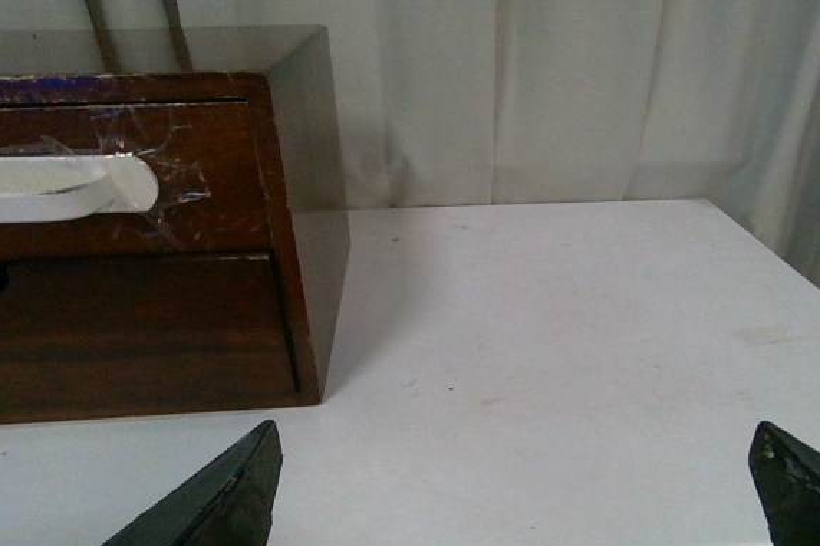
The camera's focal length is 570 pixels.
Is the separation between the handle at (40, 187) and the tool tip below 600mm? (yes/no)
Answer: yes
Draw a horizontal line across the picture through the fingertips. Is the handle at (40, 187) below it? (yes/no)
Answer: no
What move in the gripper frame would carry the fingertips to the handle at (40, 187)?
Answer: left by 221mm, then down by 23mm, then forward by 204mm
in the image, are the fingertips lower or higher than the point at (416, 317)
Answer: lower
